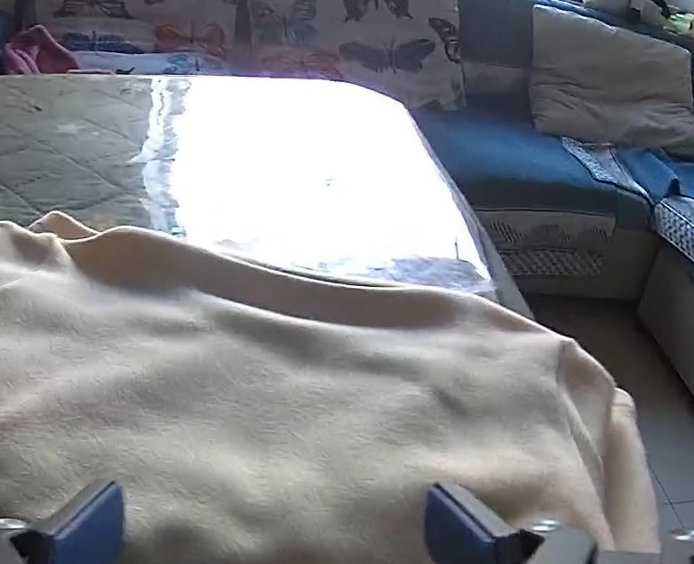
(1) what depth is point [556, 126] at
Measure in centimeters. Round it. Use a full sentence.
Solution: Point [556, 126] sits 184 cm from the camera.
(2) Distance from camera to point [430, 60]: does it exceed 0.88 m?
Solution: Yes.
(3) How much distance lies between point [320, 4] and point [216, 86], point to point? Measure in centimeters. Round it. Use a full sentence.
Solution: Measured point to point, point [320, 4] and point [216, 86] are 129 cm apart.
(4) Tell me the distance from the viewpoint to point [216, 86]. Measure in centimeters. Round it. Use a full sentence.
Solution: The range from the camera to point [216, 86] is 59 cm.
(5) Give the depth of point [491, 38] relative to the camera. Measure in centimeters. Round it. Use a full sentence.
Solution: The depth of point [491, 38] is 191 cm.
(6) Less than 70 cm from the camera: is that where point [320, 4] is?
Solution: No.
